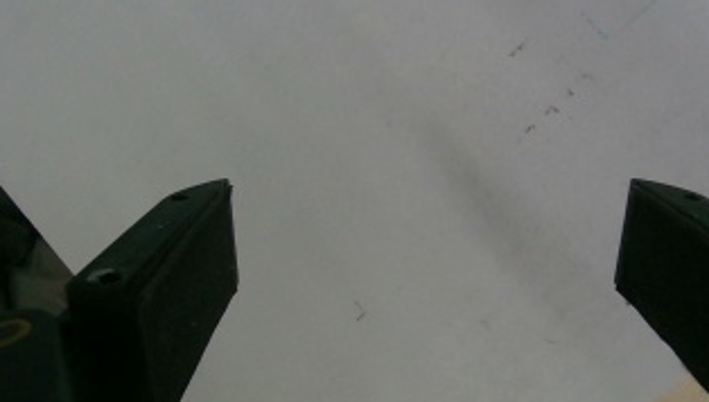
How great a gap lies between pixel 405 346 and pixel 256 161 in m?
0.105

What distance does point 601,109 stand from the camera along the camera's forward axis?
7.31 inches

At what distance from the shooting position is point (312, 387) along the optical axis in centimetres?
22.9

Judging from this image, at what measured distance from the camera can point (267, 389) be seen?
0.234 m

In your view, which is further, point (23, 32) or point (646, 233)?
point (23, 32)

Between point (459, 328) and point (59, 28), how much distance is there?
231 millimetres

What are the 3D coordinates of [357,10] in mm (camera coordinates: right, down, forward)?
(2, -80, 203)

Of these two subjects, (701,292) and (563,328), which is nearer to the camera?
(701,292)

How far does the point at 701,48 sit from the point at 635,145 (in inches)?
1.69

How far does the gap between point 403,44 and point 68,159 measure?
170mm

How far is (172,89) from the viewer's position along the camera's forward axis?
226 mm

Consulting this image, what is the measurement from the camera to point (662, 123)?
181 millimetres

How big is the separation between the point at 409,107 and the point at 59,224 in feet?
0.593

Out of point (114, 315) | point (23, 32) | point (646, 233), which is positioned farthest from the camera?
point (23, 32)

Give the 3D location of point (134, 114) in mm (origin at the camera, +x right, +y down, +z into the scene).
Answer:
(-102, -41, 232)

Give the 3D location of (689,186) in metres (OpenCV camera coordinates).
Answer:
(0.130, -0.006, 0.182)

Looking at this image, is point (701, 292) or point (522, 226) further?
point (522, 226)

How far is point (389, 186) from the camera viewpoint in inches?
8.22

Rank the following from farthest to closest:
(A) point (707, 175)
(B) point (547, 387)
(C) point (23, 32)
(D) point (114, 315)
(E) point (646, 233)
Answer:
1. (C) point (23, 32)
2. (B) point (547, 387)
3. (A) point (707, 175)
4. (E) point (646, 233)
5. (D) point (114, 315)

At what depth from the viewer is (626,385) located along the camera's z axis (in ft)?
0.646

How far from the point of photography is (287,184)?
219mm

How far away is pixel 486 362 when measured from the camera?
0.685 ft

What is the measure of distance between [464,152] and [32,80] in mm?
209
